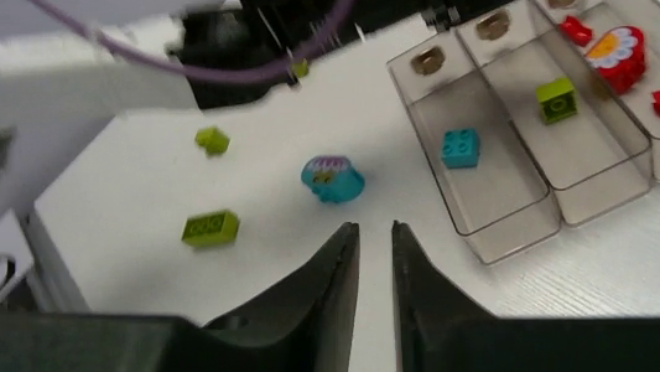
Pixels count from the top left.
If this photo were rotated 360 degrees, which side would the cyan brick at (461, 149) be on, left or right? Right.
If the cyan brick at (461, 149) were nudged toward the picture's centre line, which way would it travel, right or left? Left.
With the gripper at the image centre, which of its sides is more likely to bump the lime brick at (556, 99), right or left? Right.
